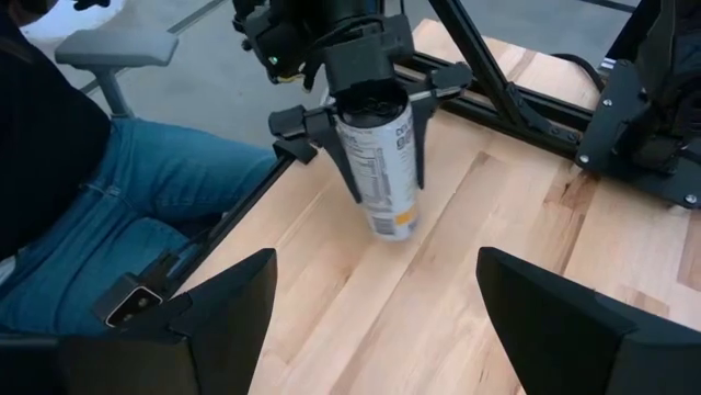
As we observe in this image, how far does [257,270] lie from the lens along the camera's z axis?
0.288 ft

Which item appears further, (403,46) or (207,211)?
(207,211)

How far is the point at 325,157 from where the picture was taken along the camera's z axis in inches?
18.36

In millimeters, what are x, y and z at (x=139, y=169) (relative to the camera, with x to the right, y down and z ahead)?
(-372, -54, 627)

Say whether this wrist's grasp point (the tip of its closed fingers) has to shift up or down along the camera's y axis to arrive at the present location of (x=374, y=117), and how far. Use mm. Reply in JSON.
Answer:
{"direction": "up", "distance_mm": 78}

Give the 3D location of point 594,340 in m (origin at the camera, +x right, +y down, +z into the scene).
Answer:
(0.043, 0.025, 0.063)

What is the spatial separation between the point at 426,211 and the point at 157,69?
2.041 metres

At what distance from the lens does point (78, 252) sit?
548mm

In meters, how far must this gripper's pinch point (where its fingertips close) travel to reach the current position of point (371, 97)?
0.184

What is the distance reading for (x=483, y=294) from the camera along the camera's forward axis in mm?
103

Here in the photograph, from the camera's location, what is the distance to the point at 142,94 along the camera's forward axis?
1.833 meters

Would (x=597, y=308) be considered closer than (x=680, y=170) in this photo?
Yes

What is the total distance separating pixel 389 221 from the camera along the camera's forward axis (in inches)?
13.16

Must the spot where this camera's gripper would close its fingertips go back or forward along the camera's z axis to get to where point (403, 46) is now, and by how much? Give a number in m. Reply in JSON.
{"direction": "forward", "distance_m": 0.144}

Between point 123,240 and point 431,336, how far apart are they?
514 millimetres

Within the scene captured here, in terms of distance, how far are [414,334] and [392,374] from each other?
43 mm

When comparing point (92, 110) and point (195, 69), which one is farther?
point (195, 69)

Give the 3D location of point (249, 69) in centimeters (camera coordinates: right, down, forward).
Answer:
(-53.4, -69.2, 188.5)

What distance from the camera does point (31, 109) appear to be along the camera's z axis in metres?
0.484

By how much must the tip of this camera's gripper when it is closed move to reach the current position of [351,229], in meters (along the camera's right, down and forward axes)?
(-0.009, 0.015, 0.299)

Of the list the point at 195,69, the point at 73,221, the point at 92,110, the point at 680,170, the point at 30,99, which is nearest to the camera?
the point at 680,170

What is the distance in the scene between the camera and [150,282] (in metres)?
0.349

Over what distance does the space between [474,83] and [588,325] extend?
48.5cm

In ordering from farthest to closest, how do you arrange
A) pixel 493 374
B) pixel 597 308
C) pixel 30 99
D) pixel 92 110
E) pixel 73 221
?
pixel 92 110 → pixel 73 221 → pixel 30 99 → pixel 493 374 → pixel 597 308

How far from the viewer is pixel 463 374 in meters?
0.322

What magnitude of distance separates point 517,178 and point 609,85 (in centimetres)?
18.8

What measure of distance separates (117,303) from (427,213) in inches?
12.69
